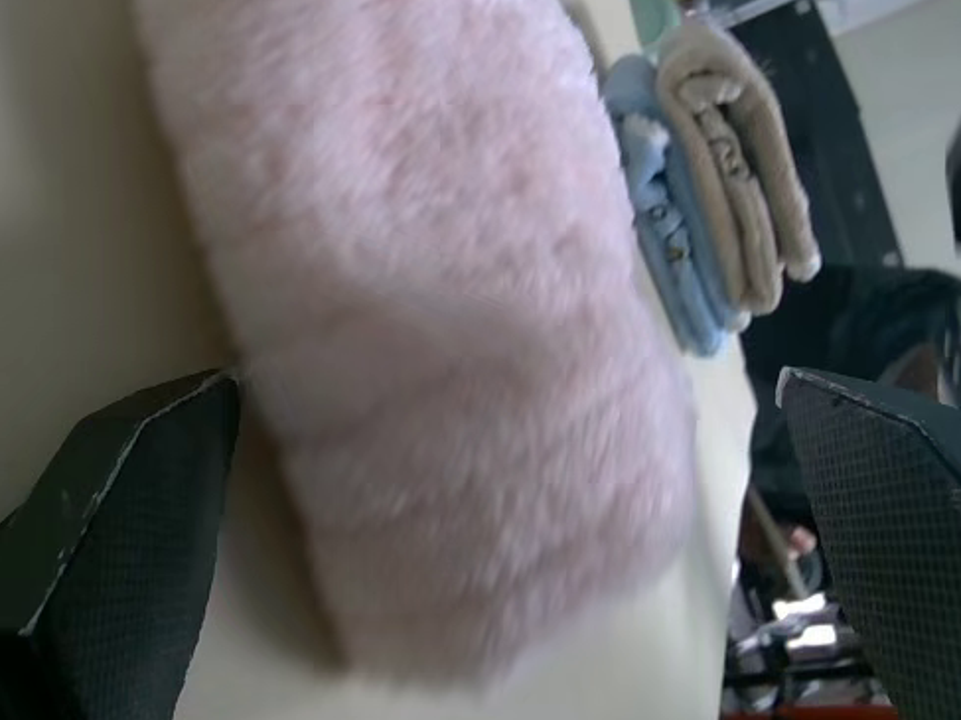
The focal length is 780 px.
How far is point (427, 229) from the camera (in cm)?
9.0
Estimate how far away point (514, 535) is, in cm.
9.0
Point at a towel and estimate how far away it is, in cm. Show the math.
Pixel: (719, 99)
Opposite edges: (690, 22), (780, 279)
Size in the image = sqrt((780 - 690)^2 + (279 - 22)^2) = 272 px
Physical size: about 14.5 cm
Depth = focal length * physical size / size in the image = 780 * 14.5 / 272 = 41.6 cm
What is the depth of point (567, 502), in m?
0.093
